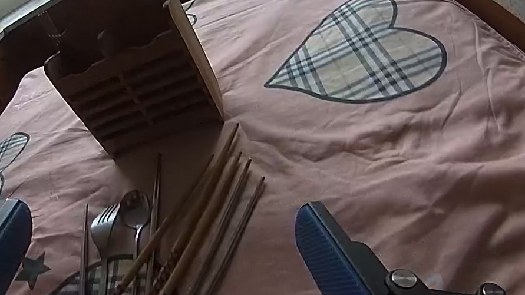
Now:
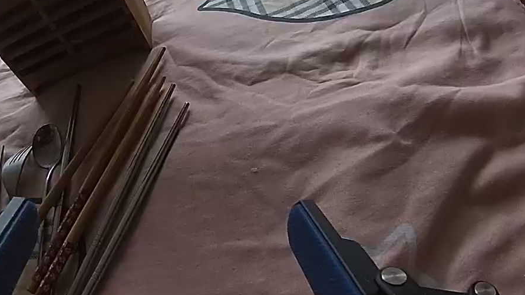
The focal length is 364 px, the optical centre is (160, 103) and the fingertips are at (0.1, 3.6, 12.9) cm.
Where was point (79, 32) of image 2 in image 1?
[159, 106]
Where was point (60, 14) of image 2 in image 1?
[144, 90]
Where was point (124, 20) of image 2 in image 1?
[202, 98]
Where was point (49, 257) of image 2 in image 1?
out of view
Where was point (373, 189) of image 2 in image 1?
[412, 249]
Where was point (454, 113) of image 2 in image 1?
[478, 185]
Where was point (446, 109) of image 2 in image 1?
[471, 183]
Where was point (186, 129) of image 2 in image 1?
[262, 200]
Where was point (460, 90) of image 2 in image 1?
[483, 166]
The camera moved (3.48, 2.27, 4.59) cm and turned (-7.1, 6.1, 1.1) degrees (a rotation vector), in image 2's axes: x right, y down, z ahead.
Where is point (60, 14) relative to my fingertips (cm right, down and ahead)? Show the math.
In image 1: (144, 90)
Lens distortion: too large to triangulate
Estimated depth ≈ 31.0 cm
Right of the camera ≈ -9.0 cm
Down from the camera ≈ -8.0 cm
From the fingertips = (right, down, depth) − fingertips = (-9.0, -8.0, 31.0) − (0.1, 3.6, 12.9) = (-9.1, -11.6, 18.1) cm
Between the fingers? no
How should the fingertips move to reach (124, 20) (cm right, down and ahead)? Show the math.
In image 1: (202, 98)
Lens distortion: small
Without the rotation = (202, 98) rotated by (7.1, -6.1, -1.1) degrees = (163, 52)
Disparity in x = 163 − 124 = 39 px
Pixels from centre = 163 − 160 = 3 px
Depth = (focal length × move right − pixels from centre × move ahead) ÷ disparity = (364 × 3.48 − 3 × 4.59) ÷ 39 = (1266.72 − 13.77) ÷ 39 = 1252.95 ÷ 39 = 32.1 cm
Right of the camera ≈ -3.3 cm
Down from the camera ≈ -7.5 cm
From the fingertips = (right, down, depth) − fingertips = (-3.3, -7.5, 32.1) − (0.1, 3.6, 12.9) = (-3.4, -11.1, 19.2) cm
Between the fingers? no
